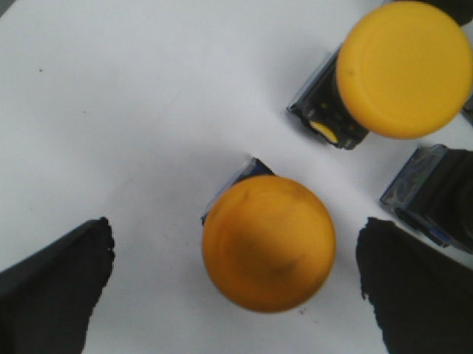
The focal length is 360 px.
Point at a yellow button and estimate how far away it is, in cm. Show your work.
Location: (268, 240)
Edge pixels: (269, 175), (269, 311)
Span in pixels = 311 − 175 = 136 px
Real span ≈ 3.8 cm
Distance from the camera = focal length × real span / span in pixels = 360 × 3.8 / 136 = 10.1 cm
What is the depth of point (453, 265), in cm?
7.7
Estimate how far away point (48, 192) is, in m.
0.170
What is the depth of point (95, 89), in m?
0.170
